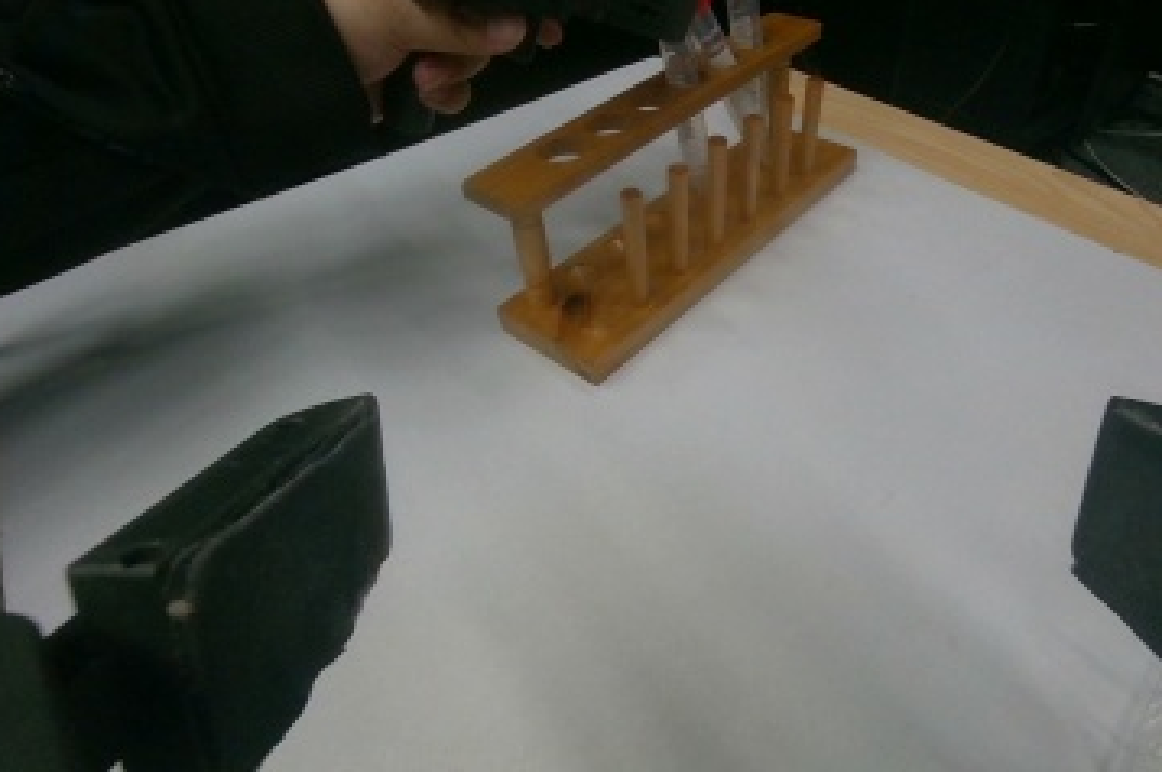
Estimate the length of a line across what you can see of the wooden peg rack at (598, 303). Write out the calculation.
Real size ≈ 10.3 cm
Opposite edges: (618, 94), (719, 279)
Size in the image = √((719 − 618)² + (279 − 94)²) = 211 px
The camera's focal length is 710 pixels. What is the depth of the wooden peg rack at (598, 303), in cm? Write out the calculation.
Depth = focal length × real size ÷ size in the image = 710 × 10.3 ÷ 211 = 34.7 cm
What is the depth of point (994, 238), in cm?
38.7
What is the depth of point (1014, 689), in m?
0.219
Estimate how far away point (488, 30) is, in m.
0.284
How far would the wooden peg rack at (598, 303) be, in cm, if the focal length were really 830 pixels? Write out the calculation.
Depth = focal length × real size ÷ size in the image = 830 × 10.3 ÷ 211 = 40.5 cm
